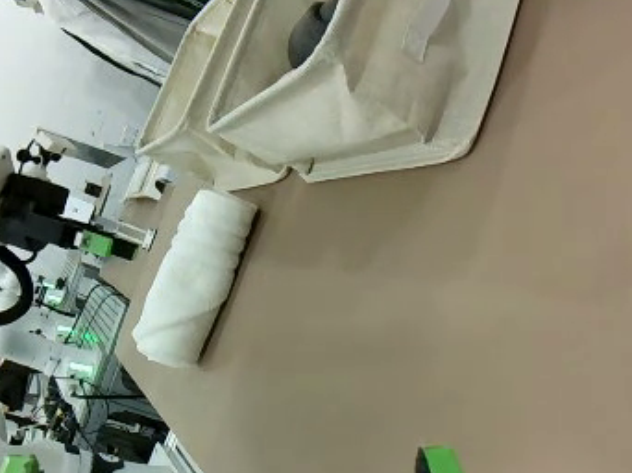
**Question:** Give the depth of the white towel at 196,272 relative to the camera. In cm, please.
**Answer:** The z-distance from the camera to the white towel at 196,272 is 74.8 centimetres.

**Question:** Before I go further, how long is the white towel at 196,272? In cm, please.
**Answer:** The longest visible dimension of the white towel at 196,272 is 20.7 centimetres.

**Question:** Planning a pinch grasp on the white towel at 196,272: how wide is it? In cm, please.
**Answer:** The breadth of the white towel at 196,272 is about 8.2 centimetres.

